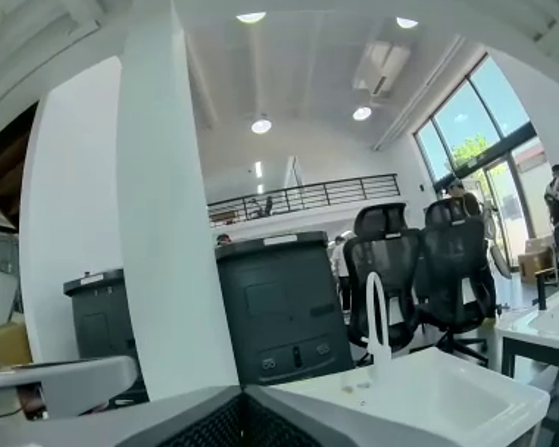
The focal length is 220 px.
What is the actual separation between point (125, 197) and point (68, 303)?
92.1 centimetres

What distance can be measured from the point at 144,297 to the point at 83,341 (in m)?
0.676

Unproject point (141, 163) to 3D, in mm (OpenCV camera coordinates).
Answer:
(-377, -185, 559)

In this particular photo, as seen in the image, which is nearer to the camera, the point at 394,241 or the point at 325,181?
the point at 394,241

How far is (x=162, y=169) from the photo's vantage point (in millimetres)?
559

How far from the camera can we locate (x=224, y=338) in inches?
22.79

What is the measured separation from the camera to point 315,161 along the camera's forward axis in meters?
6.735

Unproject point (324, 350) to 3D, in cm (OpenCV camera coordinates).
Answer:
(19.3, 49.3, 78.2)

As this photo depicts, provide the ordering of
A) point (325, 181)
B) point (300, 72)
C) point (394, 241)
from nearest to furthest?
1. point (394, 241)
2. point (300, 72)
3. point (325, 181)

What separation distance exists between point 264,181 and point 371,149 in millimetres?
3486

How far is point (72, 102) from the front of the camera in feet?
3.919

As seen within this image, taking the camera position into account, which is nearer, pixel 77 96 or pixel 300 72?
pixel 77 96

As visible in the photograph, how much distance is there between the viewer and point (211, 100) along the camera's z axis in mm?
5588

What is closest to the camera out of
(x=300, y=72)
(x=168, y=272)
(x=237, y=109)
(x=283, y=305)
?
(x=168, y=272)

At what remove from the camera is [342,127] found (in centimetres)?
678.7

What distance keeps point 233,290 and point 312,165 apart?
6388 mm

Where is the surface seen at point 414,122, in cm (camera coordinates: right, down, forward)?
(365.6, -283.7, 569.2)

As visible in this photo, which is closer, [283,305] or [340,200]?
[283,305]

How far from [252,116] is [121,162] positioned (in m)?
6.618

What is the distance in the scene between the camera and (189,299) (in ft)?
1.551

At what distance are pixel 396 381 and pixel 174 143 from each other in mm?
958

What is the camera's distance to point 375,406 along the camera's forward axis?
0.495 m

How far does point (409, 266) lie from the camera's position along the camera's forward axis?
1.225 metres
